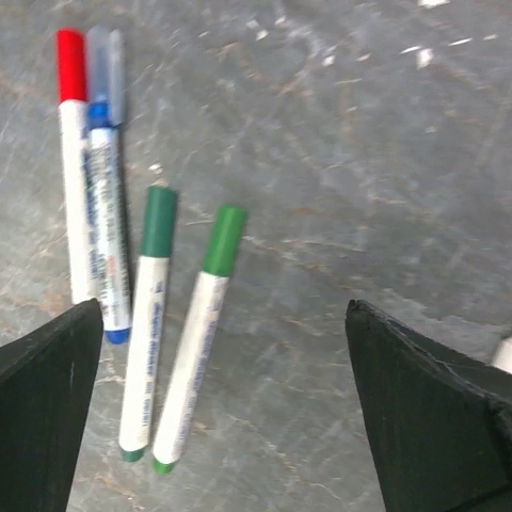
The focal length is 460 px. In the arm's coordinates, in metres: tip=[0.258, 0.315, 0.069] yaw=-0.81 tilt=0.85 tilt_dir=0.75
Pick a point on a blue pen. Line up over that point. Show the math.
Blue pen: at (104, 42)
Going straight down, the gripper lands at: (223, 291)
Offset right in the image ~ -0.051 m
Offset up in the image ~ 0.106 m
Image right, in the arm's axes = (cos(yaw), sin(yaw)) = (cos(-0.81), sin(-0.81)) = (0.689, -0.724)
Image up, in the arm's axes = (-sin(yaw), cos(yaw)) = (0.724, 0.689)
Move = offset right * image right + offset up * image up = -0.051 * (0.689, -0.724) + 0.106 * (0.724, 0.689) = (0.042, 0.110) m
New position = tip + move = (0.258, 0.315) + (0.042, 0.110) = (0.300, 0.425) m
Distance to move = sqrt(0.042**2 + 0.110**2) = 0.118 m
Lined up before moving (within 0.02 m)? 0.118 >= 0.02, so no
